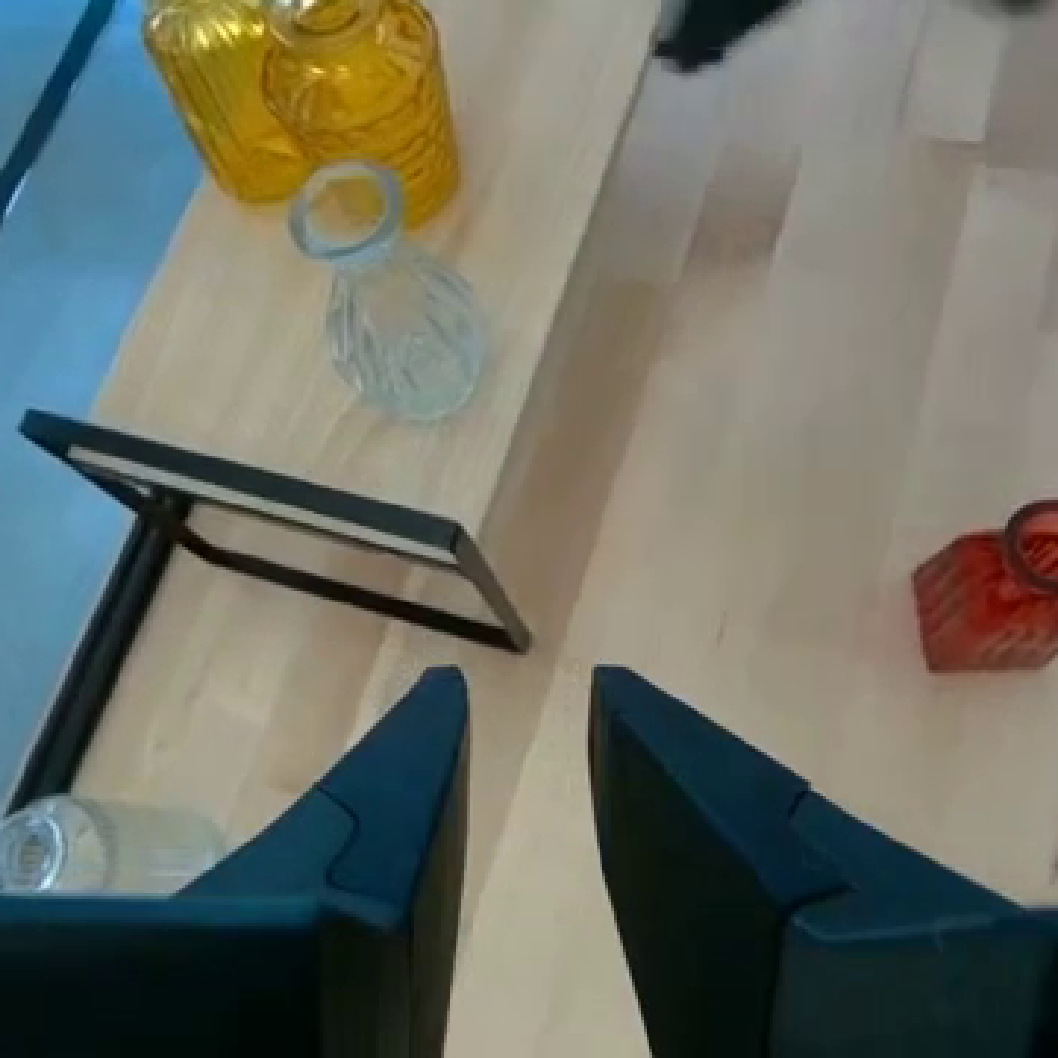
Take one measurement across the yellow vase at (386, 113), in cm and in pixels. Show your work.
Actual size ~ 7.0 cm
Opposite edges: (274, 113), (448, 113)
Size in the image = 448 - 274 = 174 px
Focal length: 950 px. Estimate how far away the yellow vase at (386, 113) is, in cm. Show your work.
Distance = focal length * actual size / size in the image = 950 * 7.0 / 174 = 38.2 cm
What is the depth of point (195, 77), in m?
0.39
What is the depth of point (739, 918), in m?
0.07
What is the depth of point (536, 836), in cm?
46.8
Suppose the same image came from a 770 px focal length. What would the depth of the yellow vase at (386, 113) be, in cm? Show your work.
Distance = focal length * actual size / size in the image = 770 * 7.0 / 174 = 31.0 cm
